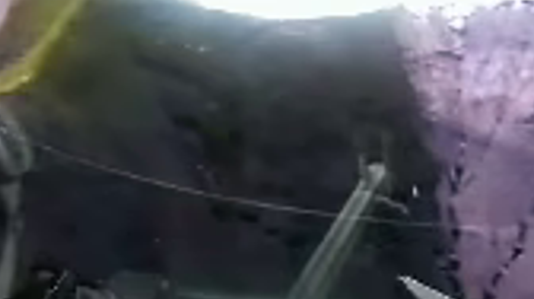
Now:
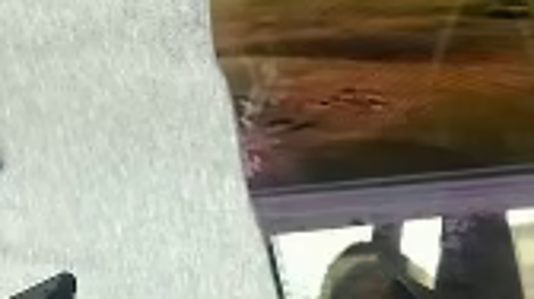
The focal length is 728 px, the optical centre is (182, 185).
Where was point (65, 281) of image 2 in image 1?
on the gripper
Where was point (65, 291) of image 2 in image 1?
on the gripper
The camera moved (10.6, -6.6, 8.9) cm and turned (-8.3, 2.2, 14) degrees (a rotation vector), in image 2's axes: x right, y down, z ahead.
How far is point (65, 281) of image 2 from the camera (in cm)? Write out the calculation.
Match in image 1: it moves with the camera, so can't triangulate
Depth: about 16.4 cm
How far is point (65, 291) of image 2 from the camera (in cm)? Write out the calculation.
Match in image 1: it moves with the camera, so can't triangulate
Depth: about 16.3 cm
